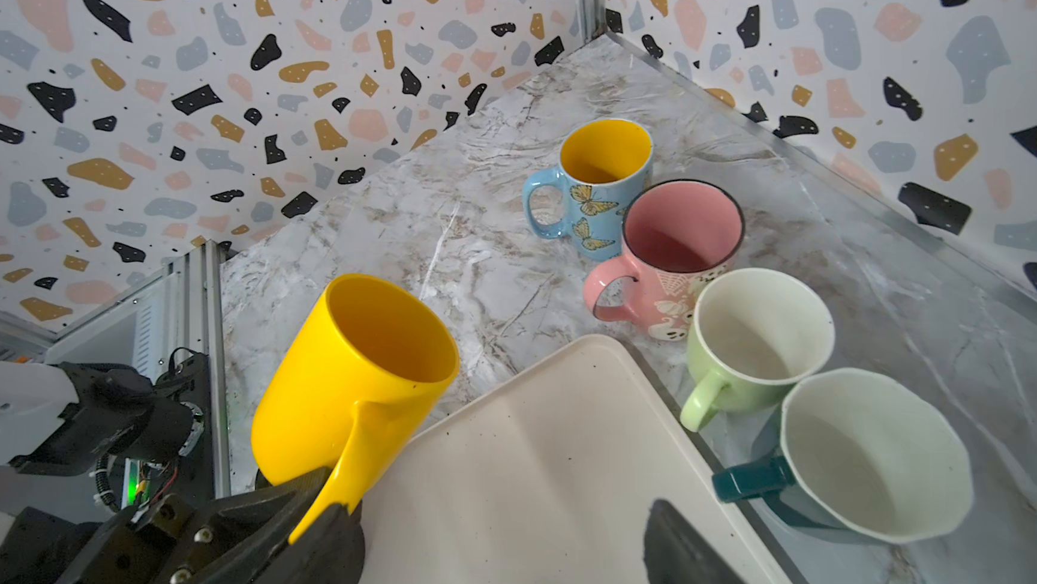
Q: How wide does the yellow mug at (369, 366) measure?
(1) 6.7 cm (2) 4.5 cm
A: 1
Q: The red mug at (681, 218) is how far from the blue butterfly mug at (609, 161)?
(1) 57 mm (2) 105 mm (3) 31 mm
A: 2
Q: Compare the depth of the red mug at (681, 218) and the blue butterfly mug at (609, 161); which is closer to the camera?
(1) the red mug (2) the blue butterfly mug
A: 1
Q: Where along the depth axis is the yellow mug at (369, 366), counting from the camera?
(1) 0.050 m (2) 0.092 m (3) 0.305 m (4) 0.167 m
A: 4
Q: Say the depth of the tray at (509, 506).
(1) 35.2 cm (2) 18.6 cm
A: 1
